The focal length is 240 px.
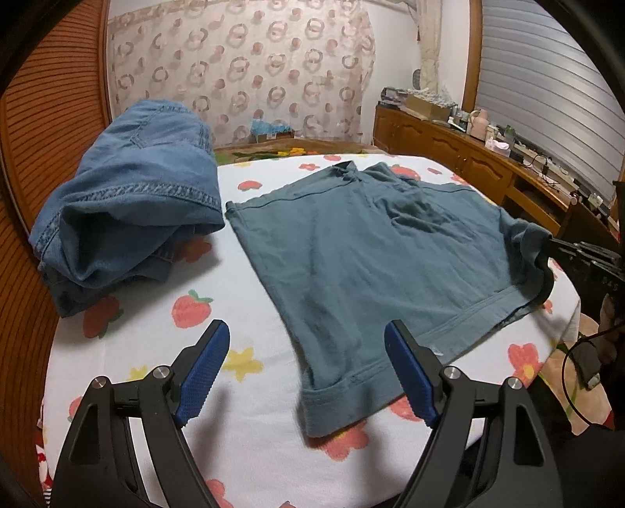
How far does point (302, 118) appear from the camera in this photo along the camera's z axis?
1755 mm

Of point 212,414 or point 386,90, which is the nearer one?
point 212,414

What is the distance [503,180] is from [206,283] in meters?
1.462

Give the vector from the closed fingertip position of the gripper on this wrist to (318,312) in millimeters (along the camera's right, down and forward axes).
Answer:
(9, -1, 37)

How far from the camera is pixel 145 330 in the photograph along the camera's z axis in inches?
5.92

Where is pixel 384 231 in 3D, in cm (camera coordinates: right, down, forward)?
(8.0, -3.5, 24.3)

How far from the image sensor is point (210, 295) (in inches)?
7.10

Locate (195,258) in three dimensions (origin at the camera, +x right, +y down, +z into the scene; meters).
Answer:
(-0.103, -0.006, 0.210)

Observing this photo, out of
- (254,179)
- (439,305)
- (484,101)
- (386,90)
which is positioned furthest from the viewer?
(386,90)

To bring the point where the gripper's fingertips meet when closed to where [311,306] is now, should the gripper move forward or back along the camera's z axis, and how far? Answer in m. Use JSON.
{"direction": "forward", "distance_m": 0.040}

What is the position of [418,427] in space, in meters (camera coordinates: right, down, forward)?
(0.068, 0.099, 0.112)

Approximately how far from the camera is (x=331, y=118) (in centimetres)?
179.4

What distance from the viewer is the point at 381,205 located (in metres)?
0.277

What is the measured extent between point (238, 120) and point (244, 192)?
175.1 centimetres

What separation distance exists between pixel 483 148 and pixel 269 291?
4.979ft

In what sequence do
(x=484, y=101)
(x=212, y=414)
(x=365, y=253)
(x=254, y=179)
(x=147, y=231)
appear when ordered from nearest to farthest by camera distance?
(x=212, y=414)
(x=147, y=231)
(x=365, y=253)
(x=254, y=179)
(x=484, y=101)

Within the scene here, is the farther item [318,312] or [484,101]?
[484,101]

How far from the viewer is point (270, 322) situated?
166 mm

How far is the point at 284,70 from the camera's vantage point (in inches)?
57.05

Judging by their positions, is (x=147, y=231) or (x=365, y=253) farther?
(x=365, y=253)

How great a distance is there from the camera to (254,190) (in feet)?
1.006

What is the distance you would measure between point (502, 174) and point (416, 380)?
1.450 metres

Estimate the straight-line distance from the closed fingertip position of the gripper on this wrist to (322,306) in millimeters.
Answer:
42

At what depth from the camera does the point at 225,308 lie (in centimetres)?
17.2

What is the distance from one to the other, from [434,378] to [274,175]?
339 mm

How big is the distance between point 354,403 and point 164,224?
0.571 ft

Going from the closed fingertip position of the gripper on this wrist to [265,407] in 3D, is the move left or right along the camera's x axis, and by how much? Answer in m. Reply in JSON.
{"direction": "left", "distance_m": 0.023}
